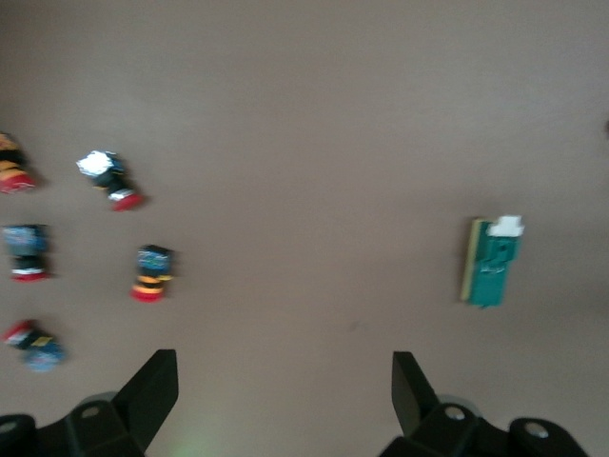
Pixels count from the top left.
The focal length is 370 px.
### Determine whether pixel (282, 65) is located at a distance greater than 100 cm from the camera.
No

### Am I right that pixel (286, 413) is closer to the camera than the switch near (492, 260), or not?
No

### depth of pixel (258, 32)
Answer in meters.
Roughly 0.470 m

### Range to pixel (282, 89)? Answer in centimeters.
Roughly 48.4 cm

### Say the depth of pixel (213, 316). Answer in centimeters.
Roughly 55.0 cm

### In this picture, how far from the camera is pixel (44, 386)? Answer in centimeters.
Roughly 57.0 cm

